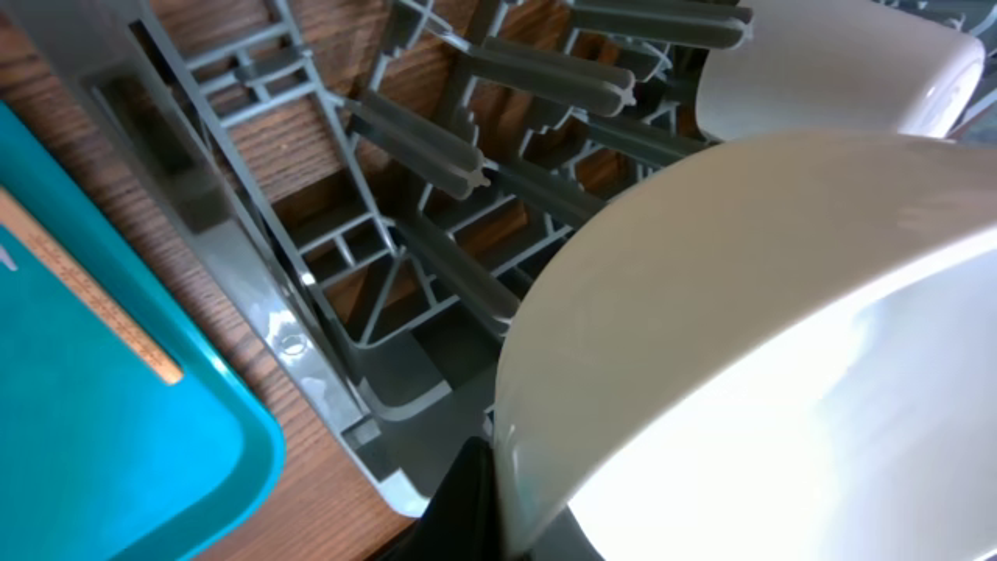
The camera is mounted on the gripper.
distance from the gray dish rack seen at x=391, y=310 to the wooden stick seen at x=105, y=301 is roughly 109mm
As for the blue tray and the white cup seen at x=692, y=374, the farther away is the blue tray.
